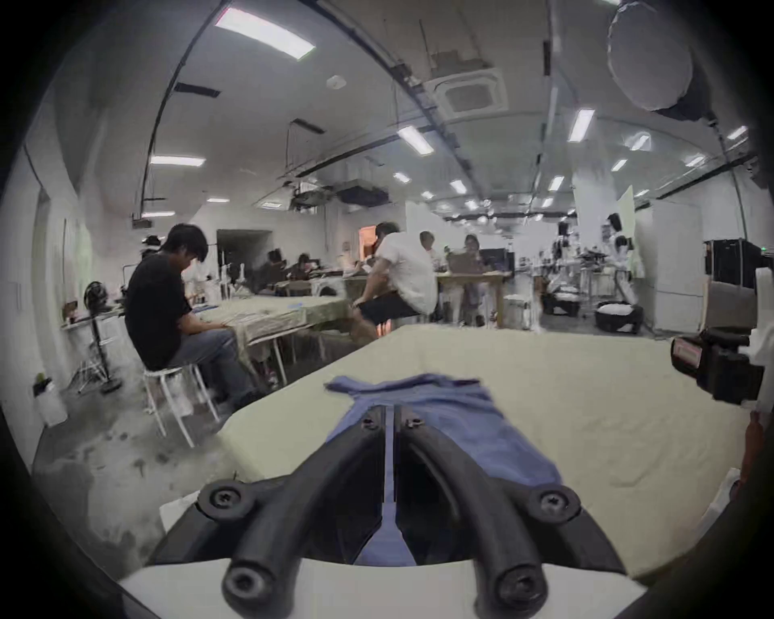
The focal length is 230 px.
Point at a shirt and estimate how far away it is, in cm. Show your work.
Pixel: (412, 276)
Edge pixels: (390, 234), (433, 310)
Apparent size = √((433 − 390)² + (310 − 234)²) = 87 px
Actual size ≈ 68.5 cm
Depth = focal length × actual size ÷ apparent size = 230 × 68.5 ÷ 87 = 181.1 cm
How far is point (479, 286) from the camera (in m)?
2.756
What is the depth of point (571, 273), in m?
3.044
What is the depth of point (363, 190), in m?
6.297
